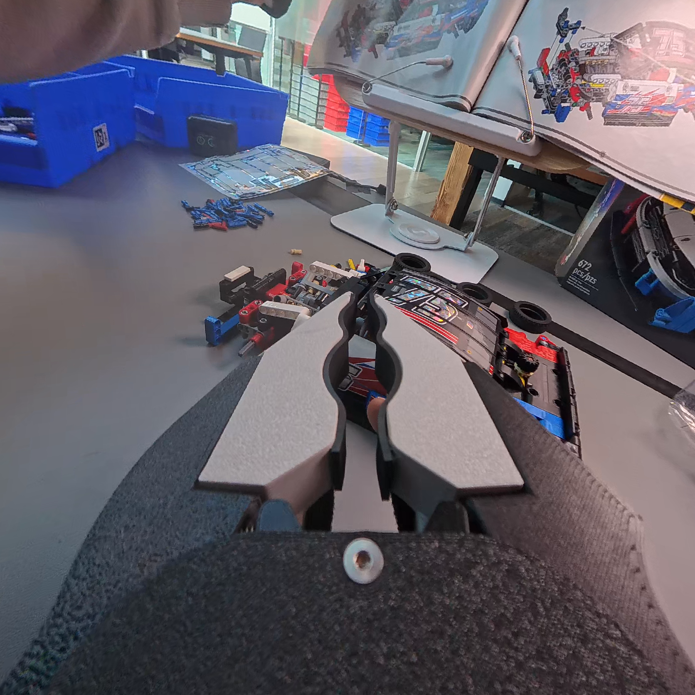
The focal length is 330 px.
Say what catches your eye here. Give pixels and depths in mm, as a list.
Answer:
- booklet (614,36): 263 mm
- sticker sheet (255,170): 532 mm
- grey stand (415,230): 476 mm

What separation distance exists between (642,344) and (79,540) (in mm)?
516

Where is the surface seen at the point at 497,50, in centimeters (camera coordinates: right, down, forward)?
(14.8, -29.3, 30.2)

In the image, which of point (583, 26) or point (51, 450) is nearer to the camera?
point (51, 450)

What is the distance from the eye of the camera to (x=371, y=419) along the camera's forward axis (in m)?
0.21

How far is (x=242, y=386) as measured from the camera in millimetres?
89

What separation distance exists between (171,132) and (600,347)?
0.72 metres

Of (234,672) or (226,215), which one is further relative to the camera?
(226,215)

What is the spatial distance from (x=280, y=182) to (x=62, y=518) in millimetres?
483

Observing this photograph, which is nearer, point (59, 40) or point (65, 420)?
point (65, 420)

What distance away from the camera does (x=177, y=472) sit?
6.9 centimetres

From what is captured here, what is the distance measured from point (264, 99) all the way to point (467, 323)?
2.261 ft

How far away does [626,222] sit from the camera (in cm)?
37.0

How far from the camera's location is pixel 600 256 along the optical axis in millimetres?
403

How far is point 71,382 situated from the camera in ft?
0.70

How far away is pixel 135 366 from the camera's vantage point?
0.754 ft

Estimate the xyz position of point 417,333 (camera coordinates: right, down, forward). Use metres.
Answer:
(0.023, -0.005, 0.106)

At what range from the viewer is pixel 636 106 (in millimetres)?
274
